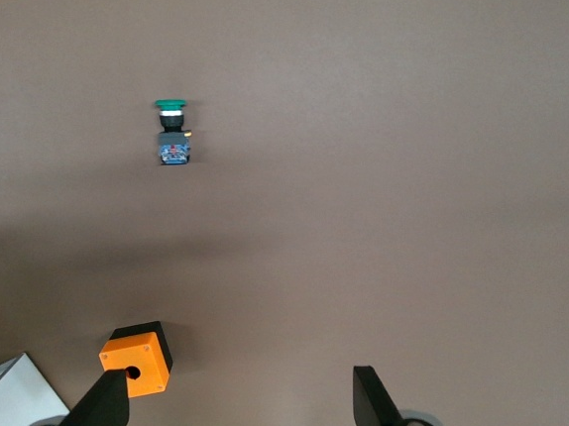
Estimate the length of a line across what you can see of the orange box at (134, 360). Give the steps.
Actual size ≈ 9.2 cm
Endpoints: (103, 367), (169, 354)
Apparent size = √((169 − 103)² + (367 − 354)²) = 67 px
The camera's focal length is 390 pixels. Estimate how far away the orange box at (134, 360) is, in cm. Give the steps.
Distance = focal length × actual size / apparent size = 390 × 9.2 / 67 = 53.6 cm
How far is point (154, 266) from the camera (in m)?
0.551
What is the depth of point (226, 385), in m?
0.615
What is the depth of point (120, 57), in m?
0.471
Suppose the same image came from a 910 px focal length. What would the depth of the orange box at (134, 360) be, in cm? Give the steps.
Distance = focal length × actual size / apparent size = 910 × 9.2 / 67 = 125.0 cm
